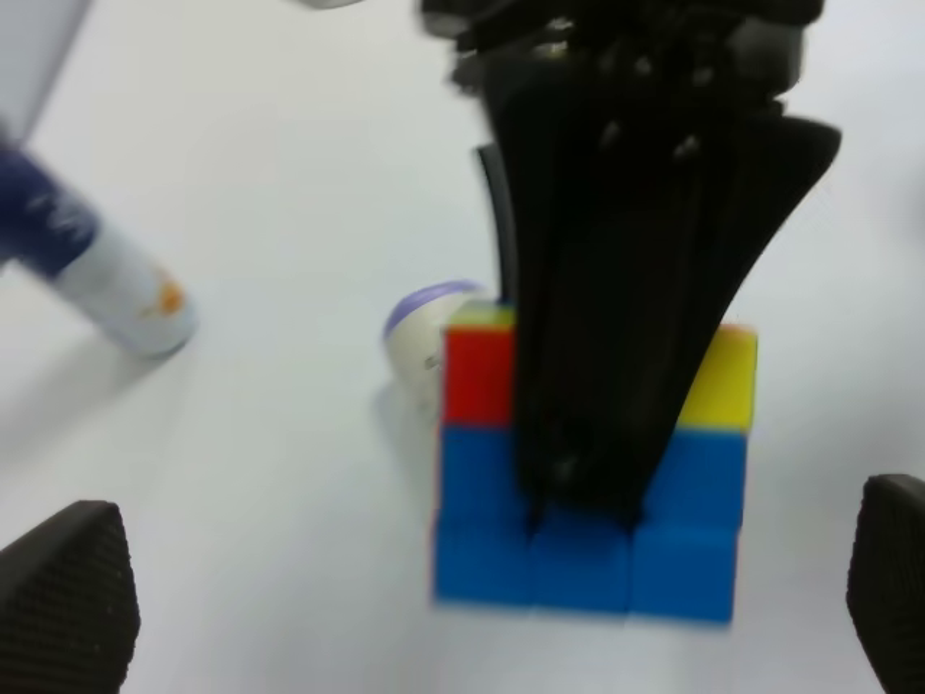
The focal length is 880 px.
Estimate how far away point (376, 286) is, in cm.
49.9
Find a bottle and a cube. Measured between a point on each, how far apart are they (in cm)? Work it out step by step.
Bottle: at (52, 232), depth: about 37.1 cm
Cube: at (682, 574), depth: about 16.1 cm
Offset across the image: about 23.0 cm
Depth offset = 37.1 - 16.1 = 21.0 cm
Straight-line distance = sqrt(offset across the image^2 + depth offset^2) = sqrt(23.0^2 + 21.0^2) = 31.1 cm
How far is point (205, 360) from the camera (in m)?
0.505
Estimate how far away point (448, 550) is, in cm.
16.9
